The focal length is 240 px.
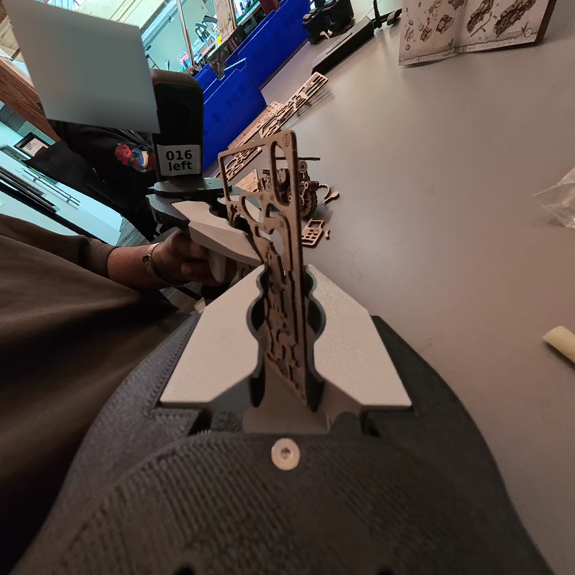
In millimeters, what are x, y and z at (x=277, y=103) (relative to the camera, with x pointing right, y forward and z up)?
(-26, 605, 462)

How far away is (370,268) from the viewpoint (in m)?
0.207

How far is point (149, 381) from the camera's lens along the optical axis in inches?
2.69

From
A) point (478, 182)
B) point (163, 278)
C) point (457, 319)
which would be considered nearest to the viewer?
point (457, 319)

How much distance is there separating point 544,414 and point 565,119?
210 mm

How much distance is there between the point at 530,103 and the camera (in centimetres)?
19.9

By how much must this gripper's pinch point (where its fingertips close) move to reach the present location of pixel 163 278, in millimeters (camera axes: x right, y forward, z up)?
(-153, 144, -4)

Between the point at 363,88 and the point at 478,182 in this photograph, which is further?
the point at 363,88

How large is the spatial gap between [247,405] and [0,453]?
8.54 inches

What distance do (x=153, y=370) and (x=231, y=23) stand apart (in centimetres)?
147.2

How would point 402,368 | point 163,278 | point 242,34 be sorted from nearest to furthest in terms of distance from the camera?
point 402,368, point 163,278, point 242,34

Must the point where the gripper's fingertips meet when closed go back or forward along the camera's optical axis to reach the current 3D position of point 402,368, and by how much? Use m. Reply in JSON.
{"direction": "back", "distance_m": 0.080}

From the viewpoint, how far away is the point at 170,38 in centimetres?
442.7

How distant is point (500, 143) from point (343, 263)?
156 mm

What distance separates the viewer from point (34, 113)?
1394mm

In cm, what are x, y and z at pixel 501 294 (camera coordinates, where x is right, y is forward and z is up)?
(12.8, 14.5, -0.4)

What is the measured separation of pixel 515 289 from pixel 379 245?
9.7 centimetres

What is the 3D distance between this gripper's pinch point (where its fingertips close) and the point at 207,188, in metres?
0.128

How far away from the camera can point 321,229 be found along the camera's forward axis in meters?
0.264

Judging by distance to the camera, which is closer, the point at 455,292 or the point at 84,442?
the point at 84,442

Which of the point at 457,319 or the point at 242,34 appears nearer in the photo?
the point at 457,319

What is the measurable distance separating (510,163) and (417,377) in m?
0.210

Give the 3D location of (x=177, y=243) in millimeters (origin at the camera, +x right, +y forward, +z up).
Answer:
(-108, 237, 43)

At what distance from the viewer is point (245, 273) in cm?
21.6

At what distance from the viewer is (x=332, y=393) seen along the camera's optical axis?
0.068m

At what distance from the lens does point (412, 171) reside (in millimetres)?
236

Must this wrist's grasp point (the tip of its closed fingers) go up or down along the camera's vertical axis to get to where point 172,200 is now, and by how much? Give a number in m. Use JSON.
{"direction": "up", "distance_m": 0.060}
